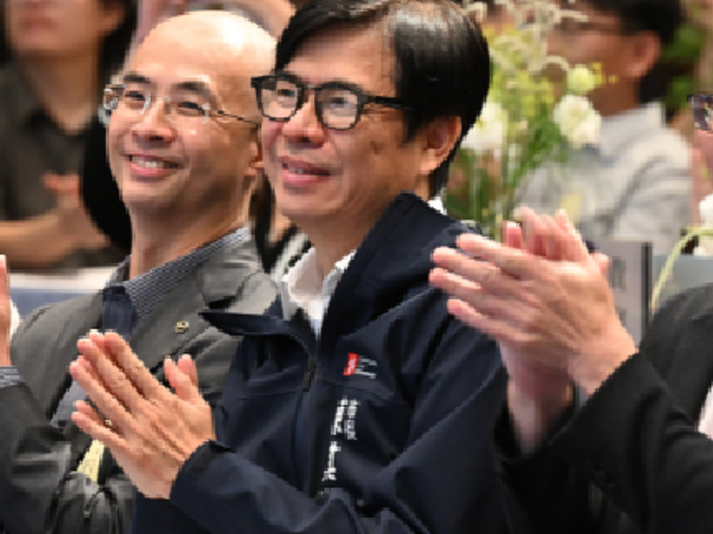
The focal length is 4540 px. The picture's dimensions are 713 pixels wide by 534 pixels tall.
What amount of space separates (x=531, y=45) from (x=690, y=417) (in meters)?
2.39

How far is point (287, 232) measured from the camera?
7793 mm

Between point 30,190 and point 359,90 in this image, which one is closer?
point 359,90

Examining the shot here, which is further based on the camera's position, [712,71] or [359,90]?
[712,71]

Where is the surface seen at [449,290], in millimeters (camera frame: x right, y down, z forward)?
(91, 23, 4478)

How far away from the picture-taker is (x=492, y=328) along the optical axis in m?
4.43

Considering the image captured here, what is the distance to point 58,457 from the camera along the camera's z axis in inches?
216

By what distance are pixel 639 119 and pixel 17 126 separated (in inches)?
83.2

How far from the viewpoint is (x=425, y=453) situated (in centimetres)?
487

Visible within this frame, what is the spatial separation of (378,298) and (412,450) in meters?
0.34

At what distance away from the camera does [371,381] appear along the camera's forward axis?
508 centimetres

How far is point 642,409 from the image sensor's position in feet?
14.3

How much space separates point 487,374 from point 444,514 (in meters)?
0.19

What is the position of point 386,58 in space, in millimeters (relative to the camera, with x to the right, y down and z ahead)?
(35, -248, 5420)

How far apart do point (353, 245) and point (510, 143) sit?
64.5 inches

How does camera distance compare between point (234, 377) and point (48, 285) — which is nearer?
point (234, 377)

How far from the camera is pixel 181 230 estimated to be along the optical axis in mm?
6055

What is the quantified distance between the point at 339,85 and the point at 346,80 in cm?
2

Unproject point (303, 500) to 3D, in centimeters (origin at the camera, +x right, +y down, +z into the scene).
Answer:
(-6, 25, 493)

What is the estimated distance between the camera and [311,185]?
5399 mm

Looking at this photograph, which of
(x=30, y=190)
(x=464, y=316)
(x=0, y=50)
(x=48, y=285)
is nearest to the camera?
(x=464, y=316)

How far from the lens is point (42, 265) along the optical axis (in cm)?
1003

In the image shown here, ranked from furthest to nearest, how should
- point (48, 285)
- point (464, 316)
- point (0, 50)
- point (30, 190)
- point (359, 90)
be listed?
point (0, 50) > point (30, 190) > point (48, 285) > point (359, 90) > point (464, 316)
